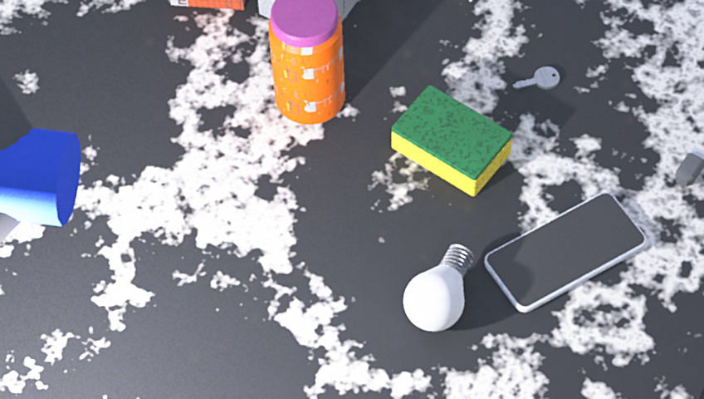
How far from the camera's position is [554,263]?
196.3cm

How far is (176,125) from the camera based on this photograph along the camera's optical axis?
81.37 inches

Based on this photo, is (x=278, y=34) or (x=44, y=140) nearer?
(x=44, y=140)

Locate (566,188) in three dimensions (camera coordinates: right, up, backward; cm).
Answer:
(20.7, 1.1, -201.7)

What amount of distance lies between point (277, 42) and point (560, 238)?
326 millimetres

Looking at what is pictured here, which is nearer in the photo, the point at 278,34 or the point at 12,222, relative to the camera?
the point at 12,222

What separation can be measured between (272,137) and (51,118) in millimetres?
222

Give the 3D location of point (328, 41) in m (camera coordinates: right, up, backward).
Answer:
(-0.022, 0.149, -1.962)

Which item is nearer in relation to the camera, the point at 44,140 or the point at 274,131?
the point at 44,140

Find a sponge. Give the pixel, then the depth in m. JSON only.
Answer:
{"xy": [452, 140], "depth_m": 2.009}

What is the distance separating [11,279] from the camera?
1976mm

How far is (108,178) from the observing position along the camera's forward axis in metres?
2.035

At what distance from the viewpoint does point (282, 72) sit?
1.998m

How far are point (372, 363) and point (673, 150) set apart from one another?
0.375m

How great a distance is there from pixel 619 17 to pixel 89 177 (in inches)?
22.10

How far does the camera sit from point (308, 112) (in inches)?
80.27

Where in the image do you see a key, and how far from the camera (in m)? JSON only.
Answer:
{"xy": [541, 79], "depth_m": 2.082}

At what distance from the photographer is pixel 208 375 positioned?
6.289ft

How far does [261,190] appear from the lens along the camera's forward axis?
202.4 cm
